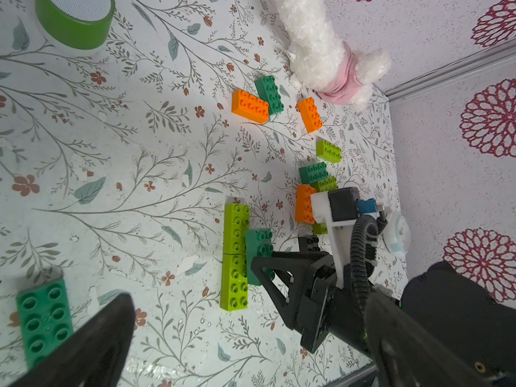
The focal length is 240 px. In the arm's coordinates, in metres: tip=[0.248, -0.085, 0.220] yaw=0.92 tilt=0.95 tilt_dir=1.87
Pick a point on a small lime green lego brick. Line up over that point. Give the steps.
Small lime green lego brick: at (235, 285)
Going straight down, the gripper lands at: (125, 261)
Offset right in the image ≈ 0.129 m
Offset up in the image ≈ -0.034 m
Image right, in the arm's axes = (cos(yaw), sin(yaw)) = (cos(0.92), sin(0.92)) = (0.606, 0.796)
Image up, in the arm's axes = (-sin(yaw), cos(yaw)) = (-0.796, 0.606)
Move = offset right × image right + offset up × image up = 0.129 × (0.606, 0.796) + (-0.034) × (-0.796, 0.606) = (0.105, 0.082) m
Target = tip + move = (0.248, -0.085) + (0.105, 0.082) = (0.353, -0.003) m
Length of the move = √(0.105² + 0.082²) = 0.133 m
Lined up already (within 0.02 m)? 0.133 ≥ 0.02, so no
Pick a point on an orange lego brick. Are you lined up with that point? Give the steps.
Orange lego brick: at (249, 106)
Going straight down, the gripper lands at: (125, 261)
Offset right in the image ≈ 0.149 m
Offset up in the image ≈ 0.212 m
Image right, in the arm's axes = (cos(yaw), sin(yaw)) = (cos(0.92), sin(0.92)) = (0.606, 0.796)
Image up, in the arm's axes = (-sin(yaw), cos(yaw)) = (-0.796, 0.606)
Move = offset right × image right + offset up × image up = 0.149 × (0.606, 0.796) + 0.212 × (-0.796, 0.606) = (-0.078, 0.247) m
Target = tip + move = (0.248, -0.085) + (-0.078, 0.247) = (0.170, 0.162) m
Length of the move = √((-0.078)² + 0.247²) = 0.259 m
Lined up (within 0.02 m)? 0.259 ≥ 0.02, so no
